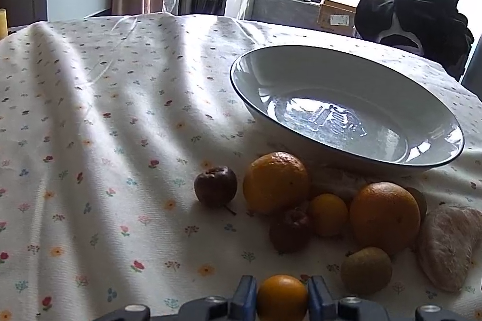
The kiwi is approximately 2.9 cm in width.
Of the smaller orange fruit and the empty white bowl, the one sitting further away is the empty white bowl.
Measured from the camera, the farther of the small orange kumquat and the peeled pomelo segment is the peeled pomelo segment.
